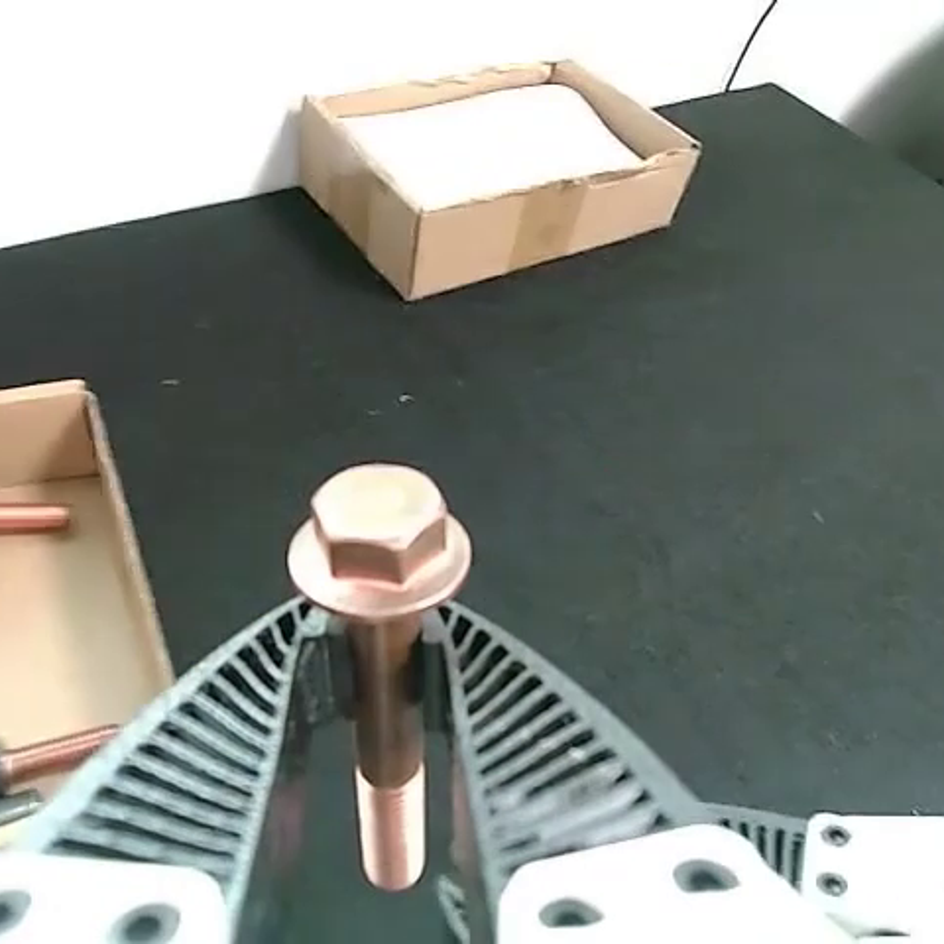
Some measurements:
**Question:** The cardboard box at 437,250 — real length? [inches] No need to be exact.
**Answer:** 8 inches.

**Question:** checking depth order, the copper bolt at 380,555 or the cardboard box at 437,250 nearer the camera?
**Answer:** The copper bolt.

